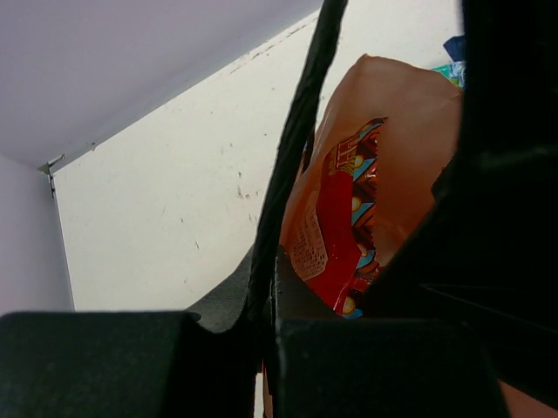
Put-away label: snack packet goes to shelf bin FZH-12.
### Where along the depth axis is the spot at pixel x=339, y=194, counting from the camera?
0.203 meters

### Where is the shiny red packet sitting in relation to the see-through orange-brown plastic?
inside or behind the plastic

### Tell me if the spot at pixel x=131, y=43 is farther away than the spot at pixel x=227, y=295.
yes

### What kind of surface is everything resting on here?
Things are resting on a white surface with some scuffs and dark marks.

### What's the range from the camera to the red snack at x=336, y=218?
0.201 meters

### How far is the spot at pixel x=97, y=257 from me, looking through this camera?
0.517 meters

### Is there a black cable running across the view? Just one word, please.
Yes

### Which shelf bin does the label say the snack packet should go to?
FZH-12

